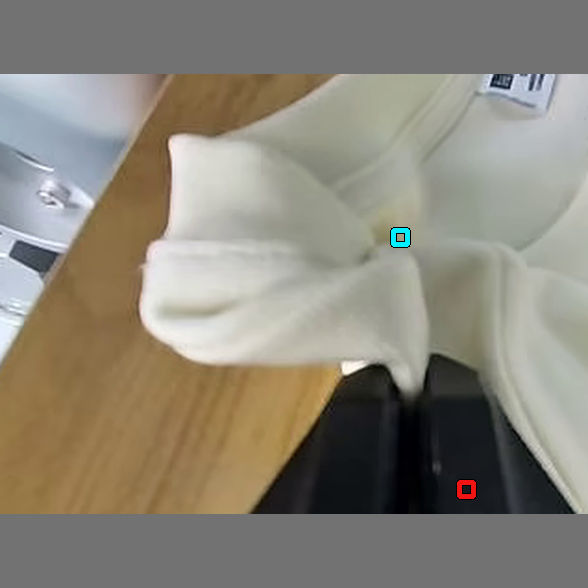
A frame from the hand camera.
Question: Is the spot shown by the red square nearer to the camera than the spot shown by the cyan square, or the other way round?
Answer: the spot shown by the red square

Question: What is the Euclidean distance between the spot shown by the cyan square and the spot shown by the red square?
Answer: 2.7 inches

